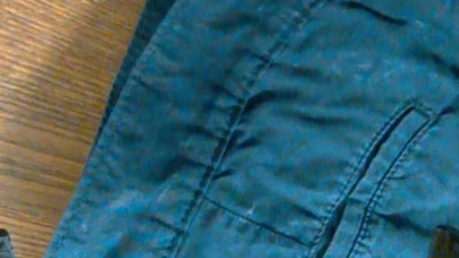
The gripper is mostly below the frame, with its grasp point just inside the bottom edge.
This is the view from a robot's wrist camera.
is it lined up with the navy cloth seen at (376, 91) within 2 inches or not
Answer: no
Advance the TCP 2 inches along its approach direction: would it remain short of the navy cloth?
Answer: yes
